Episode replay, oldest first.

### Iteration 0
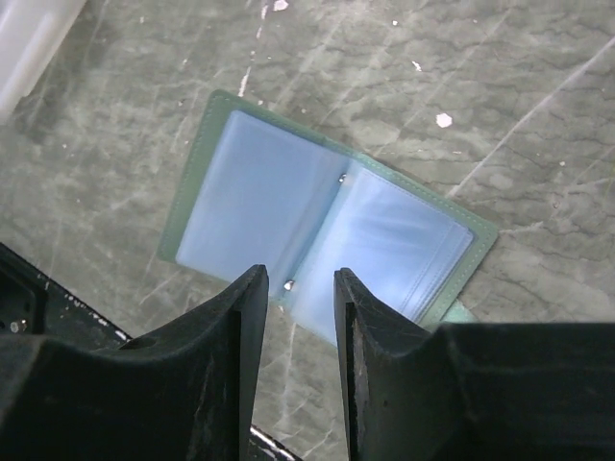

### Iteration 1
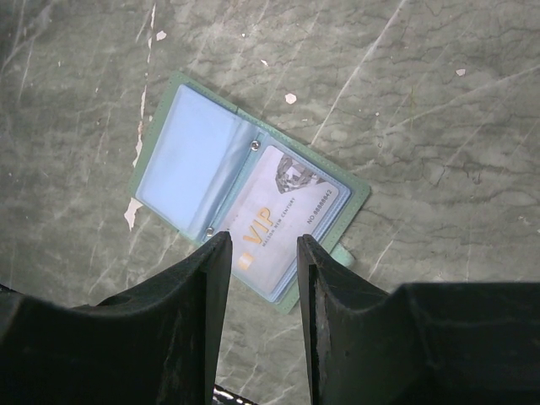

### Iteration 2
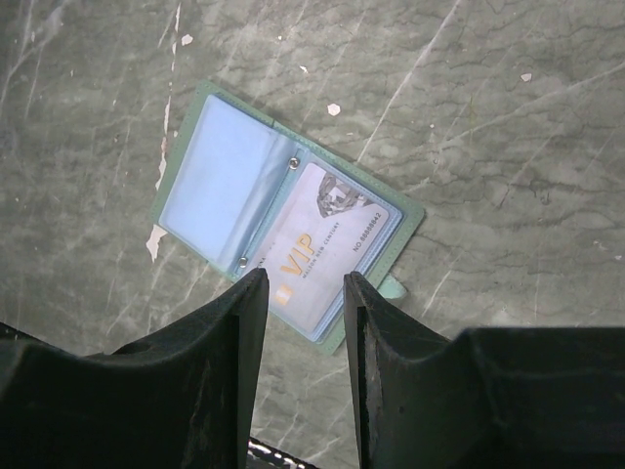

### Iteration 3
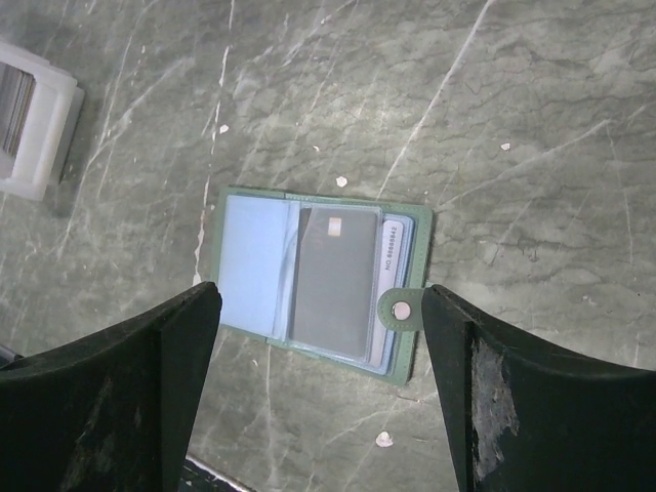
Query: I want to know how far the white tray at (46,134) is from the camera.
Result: 360 mm.
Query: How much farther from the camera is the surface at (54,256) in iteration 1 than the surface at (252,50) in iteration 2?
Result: 76 mm.
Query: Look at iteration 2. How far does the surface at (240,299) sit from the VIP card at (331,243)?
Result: 111 mm.
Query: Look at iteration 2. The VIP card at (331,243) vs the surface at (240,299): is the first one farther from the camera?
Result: Yes.
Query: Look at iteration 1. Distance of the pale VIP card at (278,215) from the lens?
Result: 216 mm.
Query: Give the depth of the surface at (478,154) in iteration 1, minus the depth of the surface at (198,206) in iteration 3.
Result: -135 mm.
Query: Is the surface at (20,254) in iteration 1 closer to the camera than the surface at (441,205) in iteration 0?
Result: No.
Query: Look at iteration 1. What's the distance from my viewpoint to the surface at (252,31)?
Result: 217 mm.
